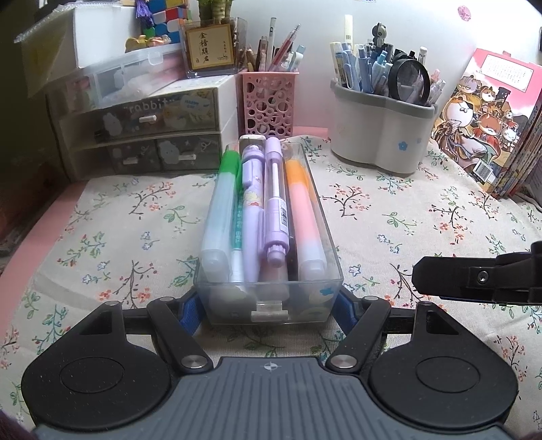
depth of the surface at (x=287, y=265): 5.0 in
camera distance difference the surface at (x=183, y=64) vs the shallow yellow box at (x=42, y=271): Not in the image
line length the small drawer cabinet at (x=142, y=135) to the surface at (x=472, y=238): 14.2 in
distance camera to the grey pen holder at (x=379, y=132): 9.9 in
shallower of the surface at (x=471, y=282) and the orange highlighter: The surface at (x=471, y=282)
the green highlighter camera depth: 5.4 in
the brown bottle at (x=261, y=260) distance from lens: No brown bottle visible
